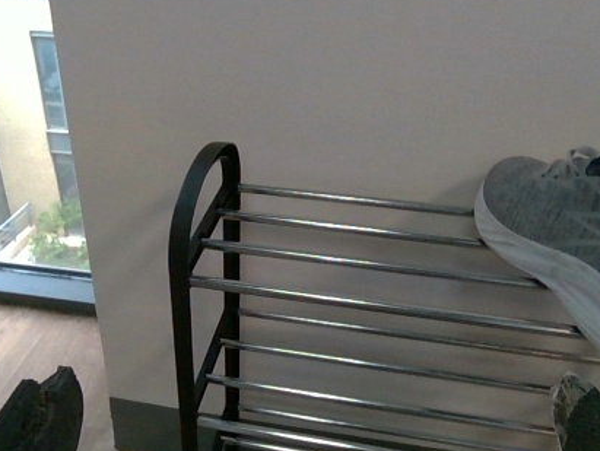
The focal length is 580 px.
Length of the straight line joining pixel (x=137, y=145) and pixel (x=457, y=180), in cm? Answer: 31.2
Camera-to-pixel (x=556, y=104) range, in cm? Answer: 51.2
How far is pixel (x=310, y=59) from where the picture was taken, in cm? Answer: 52.0
